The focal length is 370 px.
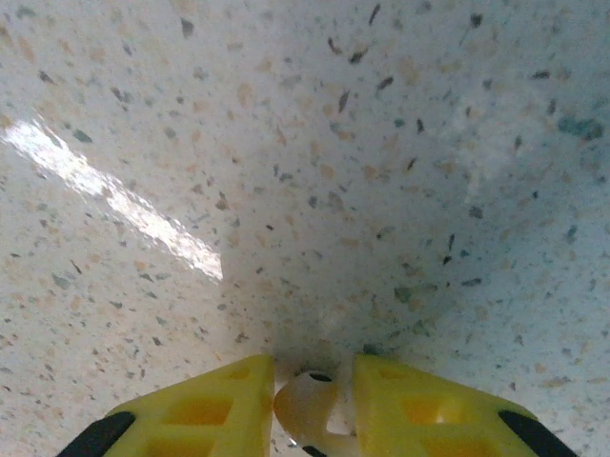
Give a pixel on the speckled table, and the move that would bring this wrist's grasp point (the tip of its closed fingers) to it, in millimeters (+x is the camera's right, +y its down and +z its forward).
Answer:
(286, 143), offset (-5, -51, -23)

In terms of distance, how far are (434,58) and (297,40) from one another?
23 mm

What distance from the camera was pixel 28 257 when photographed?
9.0cm

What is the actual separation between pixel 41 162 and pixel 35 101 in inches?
0.50

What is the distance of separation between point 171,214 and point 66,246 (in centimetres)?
2.9

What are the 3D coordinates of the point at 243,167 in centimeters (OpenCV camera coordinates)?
(-1.2, -1.3, 7.3)

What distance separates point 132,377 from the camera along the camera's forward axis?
0.340 ft

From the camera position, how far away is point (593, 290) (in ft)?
0.247

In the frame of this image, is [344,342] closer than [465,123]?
No

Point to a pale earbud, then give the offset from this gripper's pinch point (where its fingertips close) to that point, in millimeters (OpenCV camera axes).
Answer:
(310, 405), offset (0, 8, -1)

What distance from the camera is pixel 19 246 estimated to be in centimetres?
8.8

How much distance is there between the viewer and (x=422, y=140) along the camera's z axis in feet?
0.219

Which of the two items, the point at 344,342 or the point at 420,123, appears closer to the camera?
the point at 420,123

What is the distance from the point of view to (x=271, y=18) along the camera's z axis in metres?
0.061

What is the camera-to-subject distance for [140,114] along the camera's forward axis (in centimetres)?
7.1

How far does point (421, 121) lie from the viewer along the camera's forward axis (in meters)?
0.065

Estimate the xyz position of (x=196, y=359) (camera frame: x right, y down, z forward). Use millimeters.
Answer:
(-29, 33, 97)

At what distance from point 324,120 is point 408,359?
0.193 feet

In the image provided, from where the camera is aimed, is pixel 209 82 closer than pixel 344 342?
Yes
